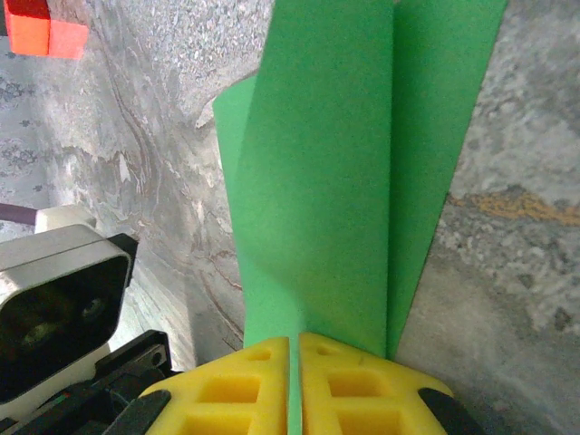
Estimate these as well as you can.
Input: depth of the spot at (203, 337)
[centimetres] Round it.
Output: That's 16 cm.
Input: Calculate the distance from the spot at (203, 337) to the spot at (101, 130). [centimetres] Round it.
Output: My estimate is 17 cm.
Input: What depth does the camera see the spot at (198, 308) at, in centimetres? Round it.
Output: It's 16 cm away.
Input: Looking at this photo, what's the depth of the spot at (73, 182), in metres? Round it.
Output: Depth: 0.38 m.
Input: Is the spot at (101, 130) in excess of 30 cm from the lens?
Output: Nope.
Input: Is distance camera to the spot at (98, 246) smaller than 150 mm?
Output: Yep.
